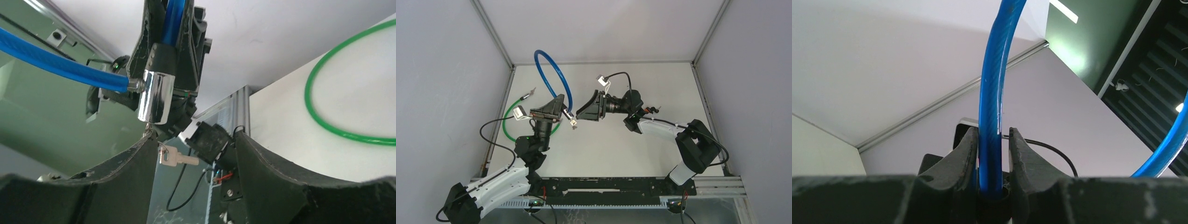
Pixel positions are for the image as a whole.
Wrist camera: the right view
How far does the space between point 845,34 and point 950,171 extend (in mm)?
645

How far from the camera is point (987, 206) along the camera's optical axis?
115 millimetres

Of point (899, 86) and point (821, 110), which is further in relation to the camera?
point (899, 86)

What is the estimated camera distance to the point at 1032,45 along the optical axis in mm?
1080

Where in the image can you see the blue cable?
[992, 104]

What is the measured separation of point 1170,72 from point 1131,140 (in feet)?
4.56

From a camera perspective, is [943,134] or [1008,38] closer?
[1008,38]

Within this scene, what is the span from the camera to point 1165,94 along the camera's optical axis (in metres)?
1.99

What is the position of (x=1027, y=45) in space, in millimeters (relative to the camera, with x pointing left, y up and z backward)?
(-172, 300, -1061)

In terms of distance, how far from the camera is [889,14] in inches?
23.96

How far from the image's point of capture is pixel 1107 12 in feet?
5.74

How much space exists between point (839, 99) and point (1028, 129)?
659mm

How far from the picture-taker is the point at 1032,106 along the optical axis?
984 millimetres

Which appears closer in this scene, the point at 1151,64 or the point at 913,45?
the point at 913,45

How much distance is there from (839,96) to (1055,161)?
2.453 ft

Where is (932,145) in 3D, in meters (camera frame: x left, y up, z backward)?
(0.230, -0.131, -0.953)

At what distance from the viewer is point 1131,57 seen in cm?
205.0

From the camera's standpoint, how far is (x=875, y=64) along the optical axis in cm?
70.4
